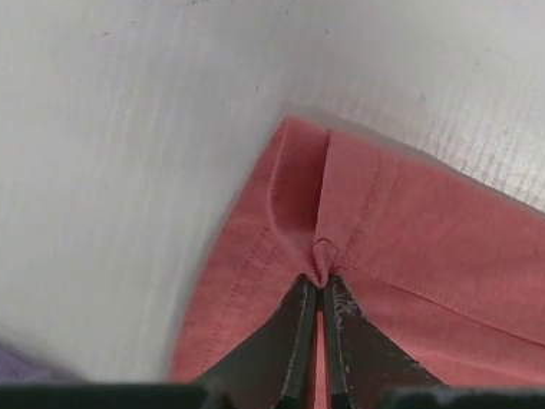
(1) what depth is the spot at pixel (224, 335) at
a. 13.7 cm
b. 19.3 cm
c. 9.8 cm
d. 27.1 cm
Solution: b
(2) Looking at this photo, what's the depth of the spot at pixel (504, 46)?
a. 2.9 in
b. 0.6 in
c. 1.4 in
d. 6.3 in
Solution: d
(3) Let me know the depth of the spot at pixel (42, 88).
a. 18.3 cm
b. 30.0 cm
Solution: a
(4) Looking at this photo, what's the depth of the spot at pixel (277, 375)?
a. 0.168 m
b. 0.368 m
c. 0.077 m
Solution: c
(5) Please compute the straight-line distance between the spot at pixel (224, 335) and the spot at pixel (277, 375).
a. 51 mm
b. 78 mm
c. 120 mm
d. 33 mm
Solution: c
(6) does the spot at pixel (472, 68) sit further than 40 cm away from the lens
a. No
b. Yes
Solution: a
